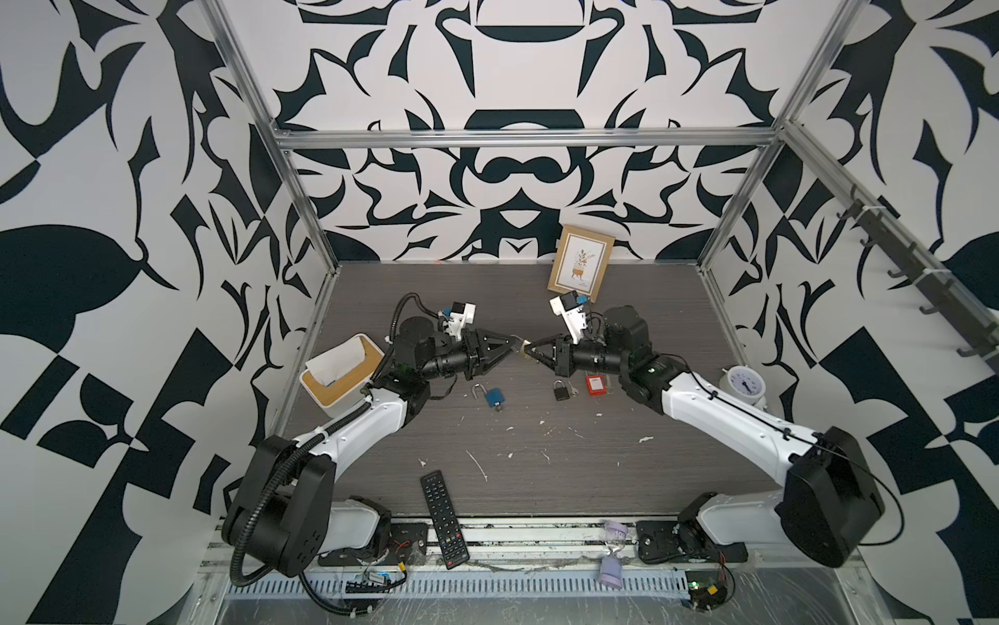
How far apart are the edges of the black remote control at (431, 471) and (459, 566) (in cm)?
17.8
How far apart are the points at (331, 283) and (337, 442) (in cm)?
85.7
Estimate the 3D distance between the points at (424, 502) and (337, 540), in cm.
26.5
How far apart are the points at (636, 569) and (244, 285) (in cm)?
98.4
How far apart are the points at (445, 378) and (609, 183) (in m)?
0.718
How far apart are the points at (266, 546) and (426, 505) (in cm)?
41.7
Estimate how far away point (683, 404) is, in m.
0.563
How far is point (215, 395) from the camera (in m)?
0.766
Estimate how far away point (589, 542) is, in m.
0.770
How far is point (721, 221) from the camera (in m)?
1.160
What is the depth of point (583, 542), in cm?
77.0
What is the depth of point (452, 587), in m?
0.714
